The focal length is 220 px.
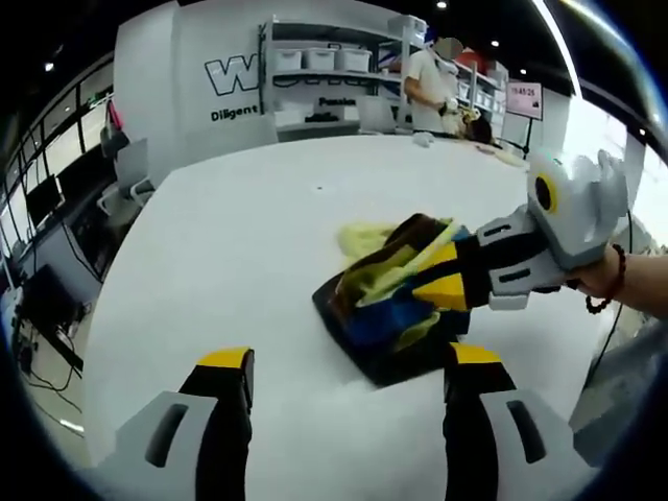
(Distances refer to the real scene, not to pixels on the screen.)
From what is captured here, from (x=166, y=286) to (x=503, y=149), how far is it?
2.318 meters

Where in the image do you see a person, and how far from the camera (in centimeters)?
(429, 78), 106.1 centimeters

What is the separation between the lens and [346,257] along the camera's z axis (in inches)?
11.47

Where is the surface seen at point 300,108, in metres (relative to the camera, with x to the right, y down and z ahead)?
(-0.398, -1.454, 1.898)

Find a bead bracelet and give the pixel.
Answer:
(622,268)

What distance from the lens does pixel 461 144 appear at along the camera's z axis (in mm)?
1161

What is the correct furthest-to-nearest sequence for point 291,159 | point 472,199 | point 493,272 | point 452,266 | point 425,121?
1. point 425,121
2. point 291,159
3. point 472,199
4. point 452,266
5. point 493,272

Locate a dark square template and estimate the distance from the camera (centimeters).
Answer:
[391, 363], 17.8 centimeters

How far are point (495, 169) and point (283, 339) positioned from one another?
3.355 feet

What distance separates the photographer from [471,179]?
0.591 meters

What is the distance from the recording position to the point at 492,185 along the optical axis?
1.871 feet

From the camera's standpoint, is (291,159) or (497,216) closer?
(497,216)

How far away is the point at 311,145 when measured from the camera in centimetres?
83.4

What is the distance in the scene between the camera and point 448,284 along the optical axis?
0.158 metres

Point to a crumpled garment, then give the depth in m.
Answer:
(391, 287), 0.189 m

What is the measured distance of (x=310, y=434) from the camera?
0.419 ft

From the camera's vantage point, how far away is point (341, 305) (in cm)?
18.3

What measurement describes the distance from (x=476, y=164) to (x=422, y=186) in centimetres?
51.3

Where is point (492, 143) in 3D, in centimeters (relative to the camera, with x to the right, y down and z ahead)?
(141.6, -99.2, 150.9)

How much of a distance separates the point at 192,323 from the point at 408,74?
1.691 meters

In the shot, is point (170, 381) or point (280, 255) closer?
point (170, 381)

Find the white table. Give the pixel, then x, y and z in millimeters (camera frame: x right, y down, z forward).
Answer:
(239, 230), at (-166, -34, 342)
